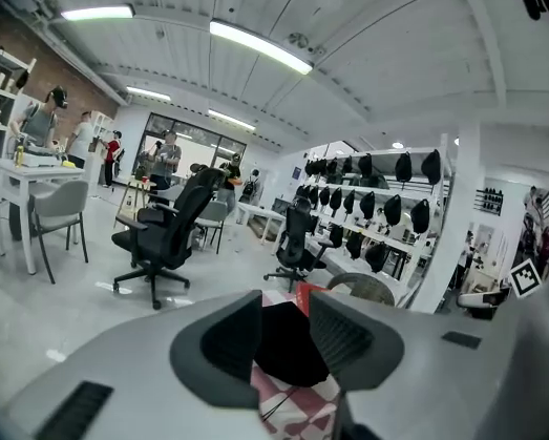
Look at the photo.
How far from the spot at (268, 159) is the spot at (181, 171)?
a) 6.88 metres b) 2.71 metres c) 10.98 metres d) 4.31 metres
b
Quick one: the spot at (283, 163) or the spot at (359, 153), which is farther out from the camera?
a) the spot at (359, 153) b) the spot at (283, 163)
b
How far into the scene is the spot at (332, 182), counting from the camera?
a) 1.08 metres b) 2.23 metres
b
